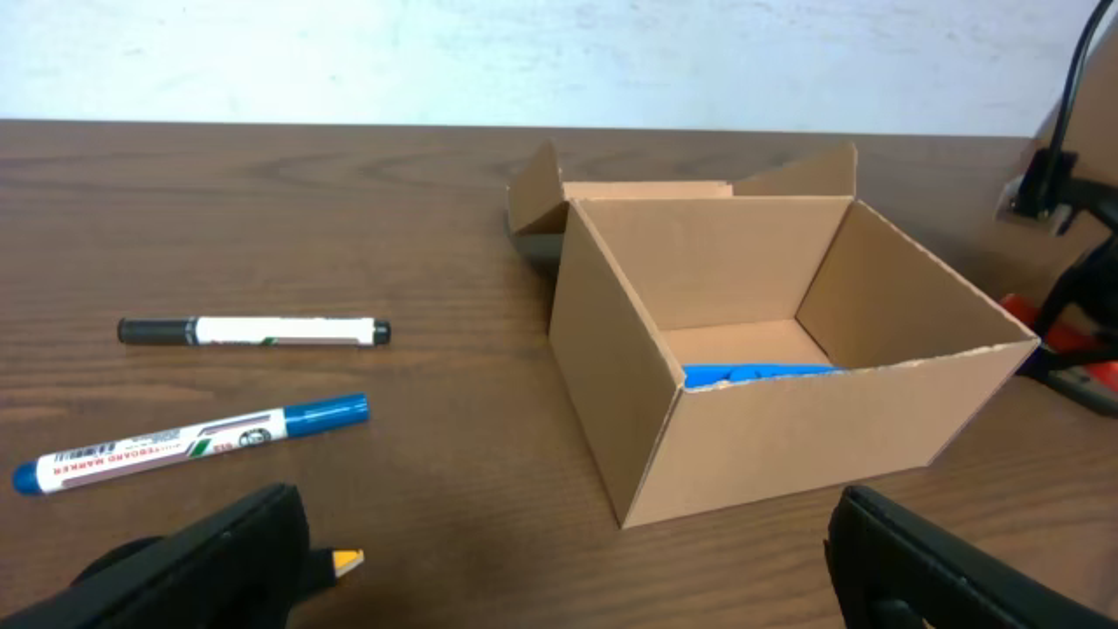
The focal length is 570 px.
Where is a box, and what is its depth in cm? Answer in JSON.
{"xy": [755, 269], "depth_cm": 37.1}
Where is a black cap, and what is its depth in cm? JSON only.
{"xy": [381, 329], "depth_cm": 32.8}
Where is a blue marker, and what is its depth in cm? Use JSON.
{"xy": [72, 469], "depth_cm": 23.6}
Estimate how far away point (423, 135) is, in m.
0.570
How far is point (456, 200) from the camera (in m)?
0.480
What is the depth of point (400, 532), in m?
0.250
